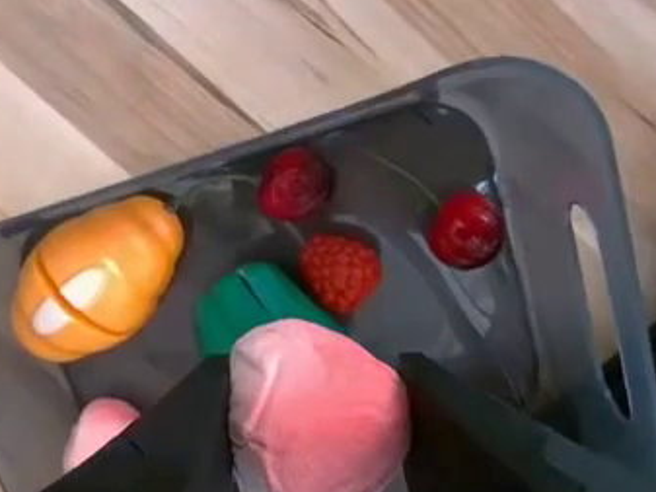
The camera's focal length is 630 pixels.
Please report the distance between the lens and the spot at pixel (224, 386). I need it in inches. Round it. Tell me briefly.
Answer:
The camera is 4 inches from the spot at pixel (224, 386).
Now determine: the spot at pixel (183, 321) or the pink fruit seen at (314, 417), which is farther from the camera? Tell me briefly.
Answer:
The spot at pixel (183, 321) is the more distant one.
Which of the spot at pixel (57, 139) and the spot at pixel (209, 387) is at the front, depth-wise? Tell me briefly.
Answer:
Should be the spot at pixel (209, 387).
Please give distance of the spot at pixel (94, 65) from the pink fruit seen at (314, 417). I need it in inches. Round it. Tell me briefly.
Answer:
That's roughly 7 inches.
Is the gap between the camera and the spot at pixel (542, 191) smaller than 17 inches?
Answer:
yep
